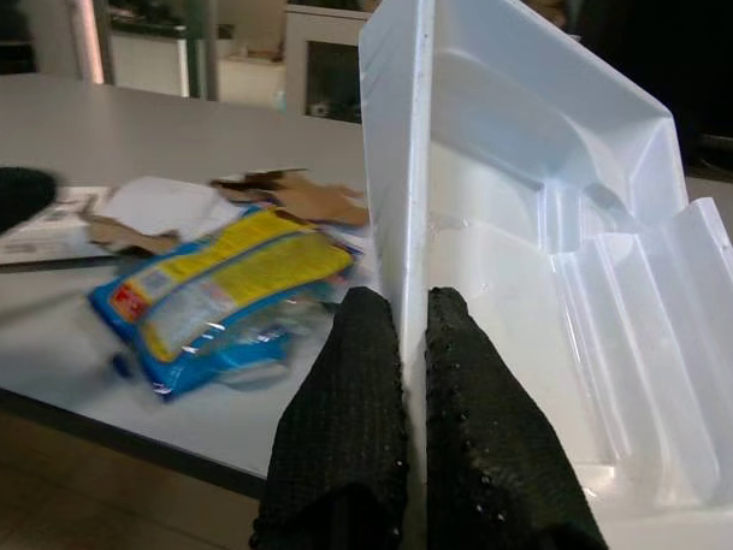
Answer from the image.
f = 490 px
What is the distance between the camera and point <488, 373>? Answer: 6.8 cm
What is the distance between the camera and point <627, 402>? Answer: 15.3 cm
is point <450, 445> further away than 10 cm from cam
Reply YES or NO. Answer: NO
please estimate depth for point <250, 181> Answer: 37.4 cm
